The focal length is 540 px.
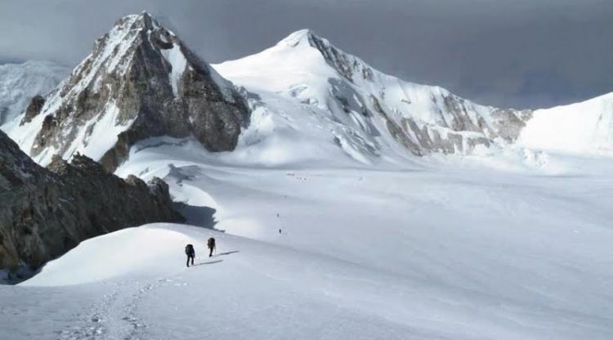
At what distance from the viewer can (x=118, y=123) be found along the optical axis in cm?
7775

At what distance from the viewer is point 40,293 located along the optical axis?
12.6 metres

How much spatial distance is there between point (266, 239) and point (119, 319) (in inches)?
827

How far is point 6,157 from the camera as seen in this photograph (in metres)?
24.9

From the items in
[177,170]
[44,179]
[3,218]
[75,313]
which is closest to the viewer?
[75,313]

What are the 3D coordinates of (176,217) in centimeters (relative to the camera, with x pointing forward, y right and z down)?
(4038, -968, 357)

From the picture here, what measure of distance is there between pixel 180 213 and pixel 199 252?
73.0 feet

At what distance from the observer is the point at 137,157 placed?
222 ft

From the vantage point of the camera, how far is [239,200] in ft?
146

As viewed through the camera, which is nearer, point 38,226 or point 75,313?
point 75,313

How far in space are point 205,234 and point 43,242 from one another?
7.85 m

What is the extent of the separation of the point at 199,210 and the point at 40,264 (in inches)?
764

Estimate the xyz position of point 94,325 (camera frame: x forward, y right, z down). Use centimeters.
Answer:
(995, -390, 286)

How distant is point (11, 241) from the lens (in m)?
22.7

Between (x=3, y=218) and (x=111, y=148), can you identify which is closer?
(x=3, y=218)

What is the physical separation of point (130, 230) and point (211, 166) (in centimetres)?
4227

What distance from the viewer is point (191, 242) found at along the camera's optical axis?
70.4ft

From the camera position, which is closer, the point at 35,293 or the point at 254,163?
the point at 35,293

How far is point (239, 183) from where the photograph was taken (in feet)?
177

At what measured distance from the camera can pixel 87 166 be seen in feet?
111

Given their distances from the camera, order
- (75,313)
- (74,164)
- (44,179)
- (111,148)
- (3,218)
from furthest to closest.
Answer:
1. (111,148)
2. (74,164)
3. (44,179)
4. (3,218)
5. (75,313)

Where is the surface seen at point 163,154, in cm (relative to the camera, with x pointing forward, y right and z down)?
(7112, -1887, -199)

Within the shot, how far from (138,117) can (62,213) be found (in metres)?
52.0
